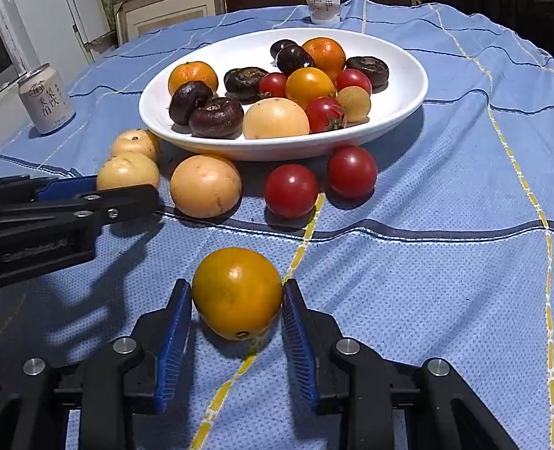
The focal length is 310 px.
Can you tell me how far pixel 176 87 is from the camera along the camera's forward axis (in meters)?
0.25

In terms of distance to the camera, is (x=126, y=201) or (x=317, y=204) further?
(x=317, y=204)

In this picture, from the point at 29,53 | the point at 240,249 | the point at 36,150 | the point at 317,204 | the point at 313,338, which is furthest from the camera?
the point at 29,53

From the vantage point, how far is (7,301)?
0.15 meters

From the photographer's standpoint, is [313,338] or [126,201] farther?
[126,201]

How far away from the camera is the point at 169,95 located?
271mm

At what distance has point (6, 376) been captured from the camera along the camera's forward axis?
11.3cm

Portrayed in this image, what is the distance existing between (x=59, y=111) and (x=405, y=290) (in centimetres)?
43.4

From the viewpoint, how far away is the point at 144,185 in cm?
16.6

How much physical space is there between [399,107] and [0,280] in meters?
0.26

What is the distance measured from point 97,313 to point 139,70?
418 millimetres

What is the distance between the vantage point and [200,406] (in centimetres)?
11.0

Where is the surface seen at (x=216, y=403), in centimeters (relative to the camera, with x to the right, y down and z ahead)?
(-2.3, 7.4, 11.1)

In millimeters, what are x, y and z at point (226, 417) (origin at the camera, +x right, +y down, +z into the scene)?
(-18, 78, 107)

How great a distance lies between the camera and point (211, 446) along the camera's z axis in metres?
0.10

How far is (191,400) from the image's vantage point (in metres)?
0.11

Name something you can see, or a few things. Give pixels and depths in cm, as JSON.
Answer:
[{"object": "orange-yellow tomato", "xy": [237, 292], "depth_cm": 11.1}]

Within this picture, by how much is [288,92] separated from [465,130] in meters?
0.15
